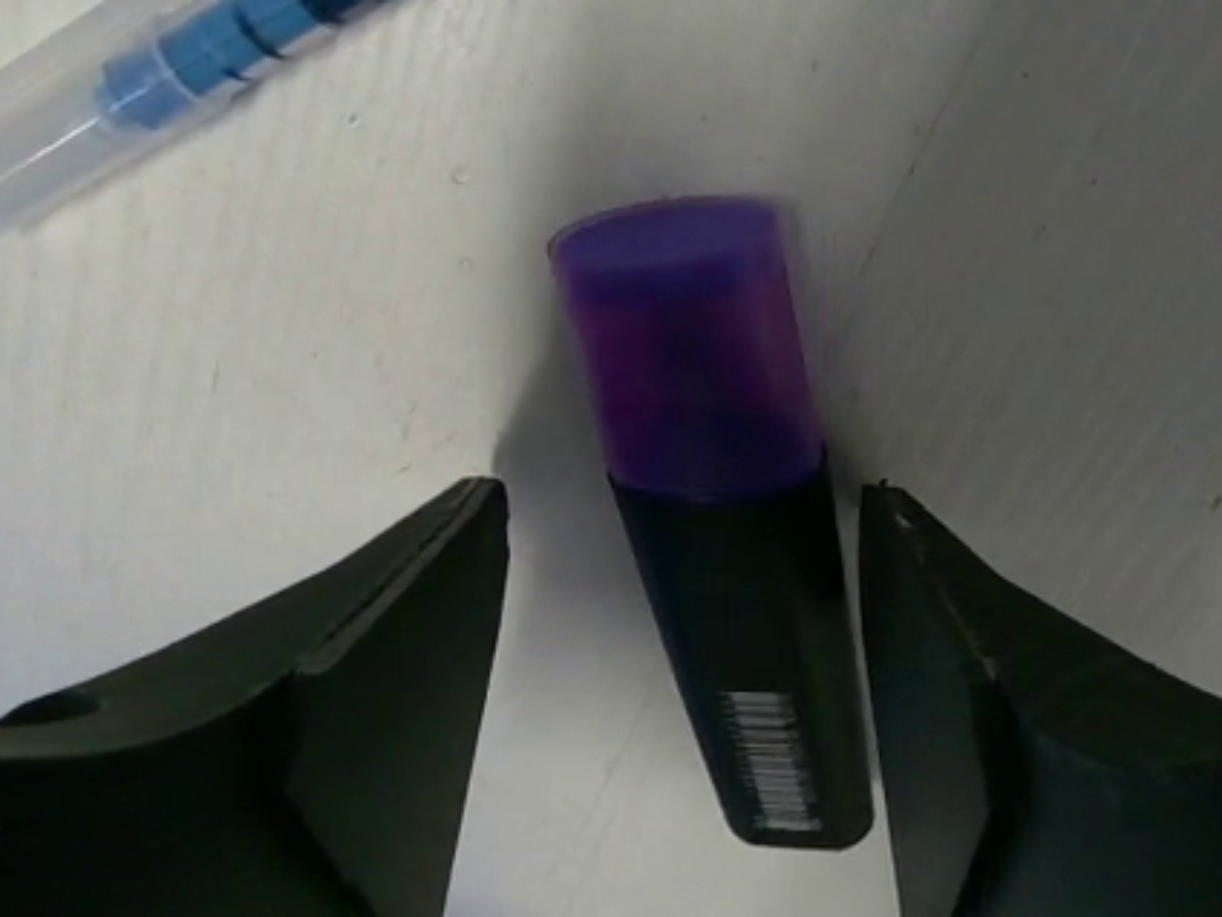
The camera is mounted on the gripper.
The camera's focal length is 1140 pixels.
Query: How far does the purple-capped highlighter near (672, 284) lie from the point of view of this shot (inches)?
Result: Roughly 4.7 inches
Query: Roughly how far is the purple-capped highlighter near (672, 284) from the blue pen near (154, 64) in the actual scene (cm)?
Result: Roughly 6.3 centimeters
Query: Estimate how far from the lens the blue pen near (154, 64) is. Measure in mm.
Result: Roughly 124 millimeters
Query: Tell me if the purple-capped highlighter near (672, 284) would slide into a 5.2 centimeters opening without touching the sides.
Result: Yes
